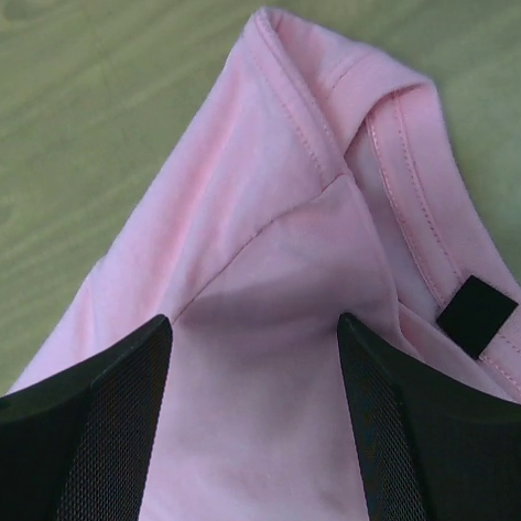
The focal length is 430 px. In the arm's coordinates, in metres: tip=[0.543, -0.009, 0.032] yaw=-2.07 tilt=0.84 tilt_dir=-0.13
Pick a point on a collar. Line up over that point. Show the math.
Collar: pixel (433, 187)
Going straight down, the gripper lands at: (259, 319)
Offset right in the picture ≈ 0.057 m
Offset up in the picture ≈ 0.045 m
Picture right, in the arm's axes = (cos(yaw), sin(yaw)) = (cos(-2.07), sin(-2.07)) = (-0.479, -0.878)
Picture up, in the arm's axes = (-sin(yaw), cos(yaw)) = (0.878, -0.479)
Move = offset right * picture right + offset up * picture up = 0.057 * (-0.479, -0.878) + 0.045 * (0.878, -0.479) = (0.012, -0.072) m
Goal = tip + move = (0.543, -0.009) + (0.012, -0.072) = (0.555, -0.081) m
Length of the move = sqrt(0.012^2 + (-0.072)^2) = 0.073 m
Lined up before the move (within 0.02 m)? 0.073 >= 0.02, so no
